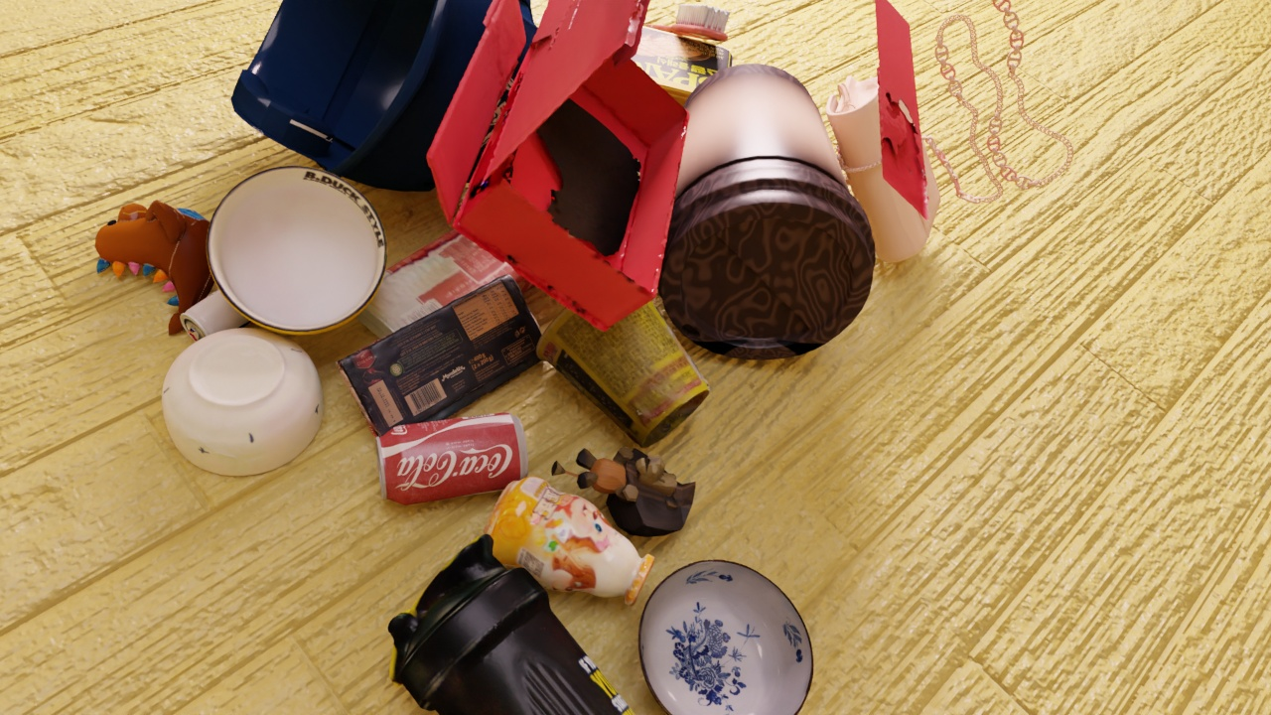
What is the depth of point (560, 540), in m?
0.57
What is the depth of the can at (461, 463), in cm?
62.4
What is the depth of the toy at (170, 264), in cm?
68.2
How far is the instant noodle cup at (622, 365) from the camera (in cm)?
68.0
